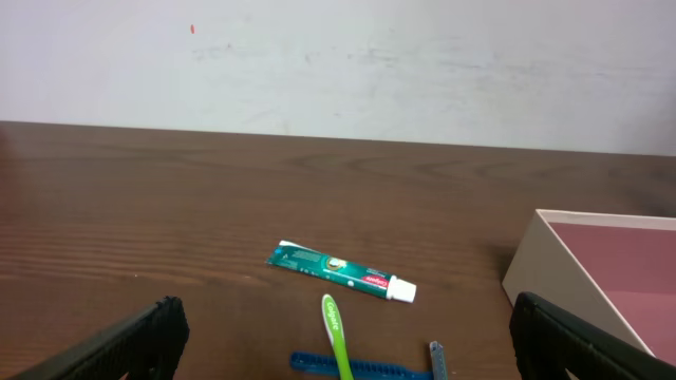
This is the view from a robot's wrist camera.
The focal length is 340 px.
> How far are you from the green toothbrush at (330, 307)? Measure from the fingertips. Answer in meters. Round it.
Measured from the fingertips, the green toothbrush at (330, 307) is 0.19 m away.
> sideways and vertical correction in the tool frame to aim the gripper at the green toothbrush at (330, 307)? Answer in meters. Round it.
To center the green toothbrush at (330, 307) on the tool axis, the gripper moves 0.01 m to the left and 0.14 m down.
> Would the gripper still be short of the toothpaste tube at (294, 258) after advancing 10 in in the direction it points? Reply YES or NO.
NO
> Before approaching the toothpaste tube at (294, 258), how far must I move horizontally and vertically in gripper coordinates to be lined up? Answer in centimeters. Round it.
The in-plane displacement from the gripper axis to the toothpaste tube at (294, 258) amounts to 4 cm to the left and 13 cm down.
